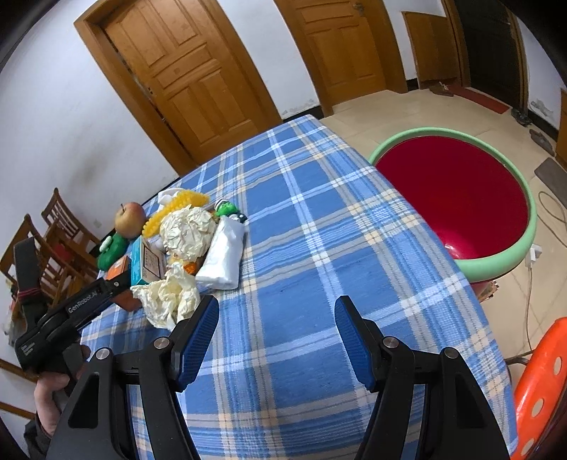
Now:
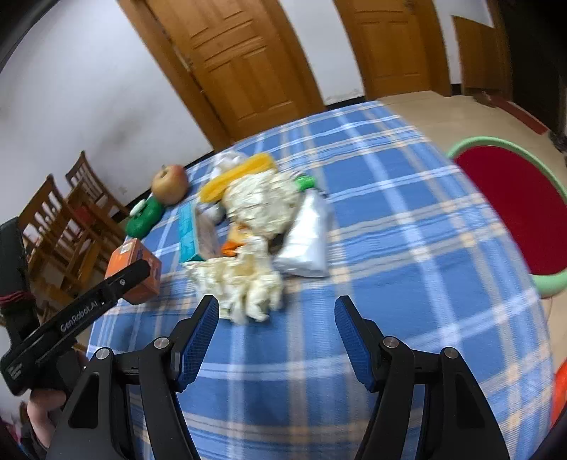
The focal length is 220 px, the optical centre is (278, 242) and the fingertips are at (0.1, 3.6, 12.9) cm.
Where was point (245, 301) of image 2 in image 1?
[176, 313]
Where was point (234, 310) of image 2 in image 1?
[167, 321]
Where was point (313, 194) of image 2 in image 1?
[224, 220]
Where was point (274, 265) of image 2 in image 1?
[195, 282]
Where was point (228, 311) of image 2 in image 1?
[164, 322]
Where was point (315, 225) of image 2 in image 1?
[225, 247]
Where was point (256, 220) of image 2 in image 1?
[179, 249]
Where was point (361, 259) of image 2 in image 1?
[268, 270]
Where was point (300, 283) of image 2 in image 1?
[220, 295]
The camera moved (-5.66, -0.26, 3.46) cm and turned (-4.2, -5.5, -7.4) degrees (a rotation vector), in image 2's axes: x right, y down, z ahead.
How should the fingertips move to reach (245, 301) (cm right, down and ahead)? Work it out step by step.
In image 1: (176, 313)
Lens distortion: too large to triangulate
Estimated depth ≈ 14.7 cm
Right of the camera ≈ -2.3 cm
Down from the camera ≈ 4.1 cm
From the fingertips = (right, down, depth) - fingertips = (-2.3, 4.1, 14.7) - (0.1, 3.6, 12.9) = (-2.4, 0.5, 1.8) cm
Between the fingers? no
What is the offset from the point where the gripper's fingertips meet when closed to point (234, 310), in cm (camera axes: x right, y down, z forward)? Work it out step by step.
In image 1: (167, 321)
Lens distortion: too large to triangulate
Estimated depth ≈ 14.1 cm
Right of the camera ≈ -3.0 cm
Down from the camera ≈ 4.6 cm
From the fingertips = (right, down, depth) - fingertips = (-3.0, 4.6, 14.1) - (0.1, 3.6, 12.9) = (-3.1, 1.0, 1.2) cm
Between the fingers? maybe
